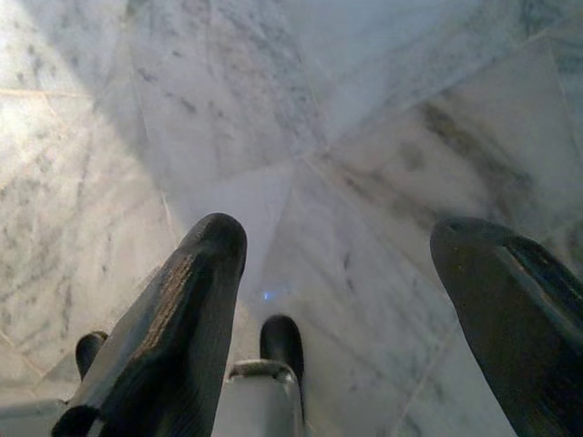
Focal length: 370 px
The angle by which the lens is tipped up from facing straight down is 6 deg.
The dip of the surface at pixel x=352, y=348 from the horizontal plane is 0 deg.
